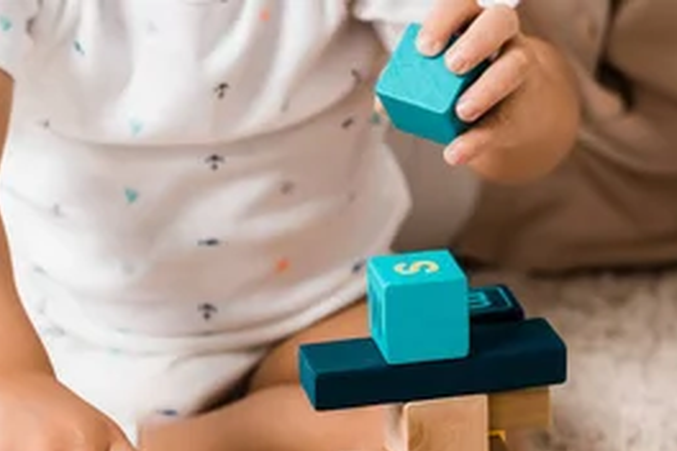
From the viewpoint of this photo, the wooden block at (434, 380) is 41 inches away.
